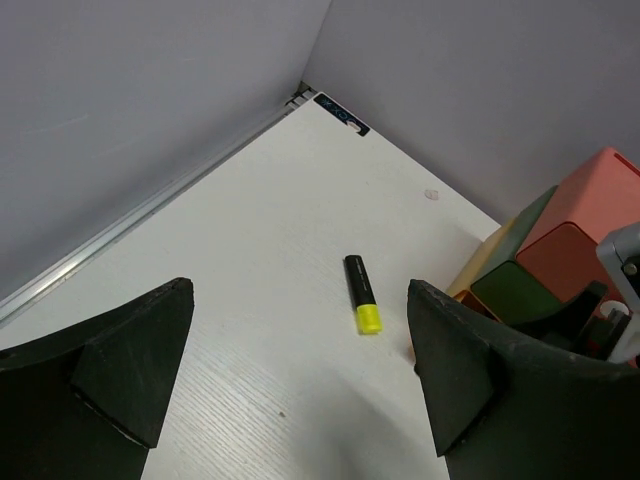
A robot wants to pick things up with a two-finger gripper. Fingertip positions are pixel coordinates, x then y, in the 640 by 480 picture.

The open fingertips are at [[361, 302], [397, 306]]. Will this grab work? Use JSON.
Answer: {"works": false, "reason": "finger_hits_object"}

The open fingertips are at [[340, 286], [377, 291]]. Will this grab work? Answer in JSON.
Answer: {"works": true}

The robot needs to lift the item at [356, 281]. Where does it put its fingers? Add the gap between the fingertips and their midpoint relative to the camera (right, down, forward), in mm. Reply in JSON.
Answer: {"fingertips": [[344, 293], [375, 293]], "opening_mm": 45, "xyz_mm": [60, 63, 498]}

